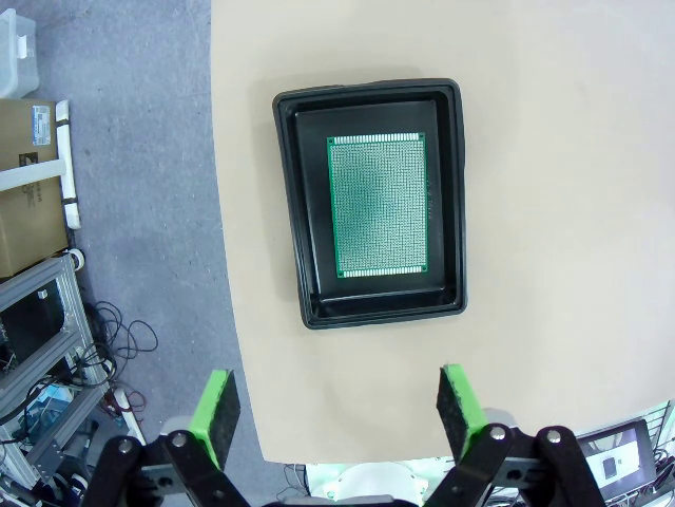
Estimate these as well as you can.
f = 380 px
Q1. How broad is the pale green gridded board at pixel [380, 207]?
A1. 8.0 cm

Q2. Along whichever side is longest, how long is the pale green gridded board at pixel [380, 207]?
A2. 11.9 cm

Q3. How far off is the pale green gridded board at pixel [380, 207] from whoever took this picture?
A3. 31.1 cm

